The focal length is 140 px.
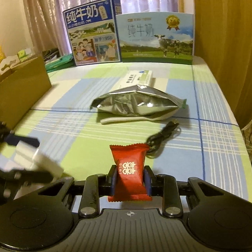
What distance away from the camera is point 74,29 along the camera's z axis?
0.48 meters

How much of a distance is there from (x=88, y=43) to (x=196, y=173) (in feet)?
1.95

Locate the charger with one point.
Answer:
(37, 159)

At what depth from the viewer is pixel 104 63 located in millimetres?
574

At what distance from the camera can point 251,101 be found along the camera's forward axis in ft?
1.96

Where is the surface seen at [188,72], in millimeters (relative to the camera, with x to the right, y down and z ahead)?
(204, -179, 424)

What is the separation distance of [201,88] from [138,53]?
0.940ft

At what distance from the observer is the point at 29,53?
3.768ft

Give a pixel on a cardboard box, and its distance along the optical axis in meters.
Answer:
[14,93], 0.318 meters

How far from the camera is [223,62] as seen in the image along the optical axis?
530 millimetres

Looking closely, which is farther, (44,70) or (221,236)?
(44,70)

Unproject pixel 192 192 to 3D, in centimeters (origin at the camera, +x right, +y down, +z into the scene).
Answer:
(4.0, 4.0, 7.4)

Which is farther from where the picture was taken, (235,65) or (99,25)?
(235,65)

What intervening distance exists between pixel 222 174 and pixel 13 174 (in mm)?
264

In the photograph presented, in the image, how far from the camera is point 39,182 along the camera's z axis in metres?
0.14

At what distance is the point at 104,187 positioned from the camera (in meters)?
0.09

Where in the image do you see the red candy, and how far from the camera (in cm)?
[130, 170], 12.9 cm

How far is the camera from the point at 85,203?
60 mm

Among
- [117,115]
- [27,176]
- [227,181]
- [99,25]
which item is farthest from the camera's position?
[99,25]

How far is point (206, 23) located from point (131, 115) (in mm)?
564
